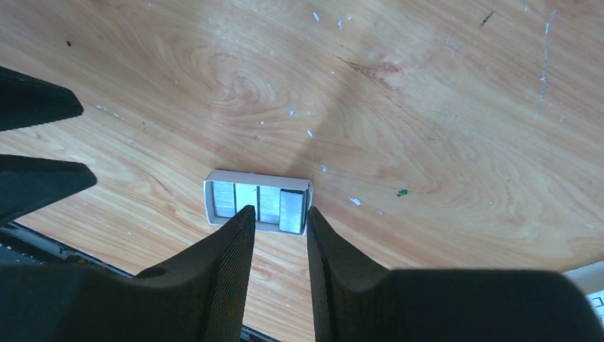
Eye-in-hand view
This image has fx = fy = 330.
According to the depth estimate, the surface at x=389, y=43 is 0.143 metres from the camera.
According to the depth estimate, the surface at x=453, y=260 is 0.193 metres from the camera.
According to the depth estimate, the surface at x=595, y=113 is 0.147 metres from the camera.
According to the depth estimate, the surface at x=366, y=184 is 0.176 metres from the camera.
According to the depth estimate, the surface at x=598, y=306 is 0.175 metres from the camera.
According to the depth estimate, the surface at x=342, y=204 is 0.184 metres from the camera.
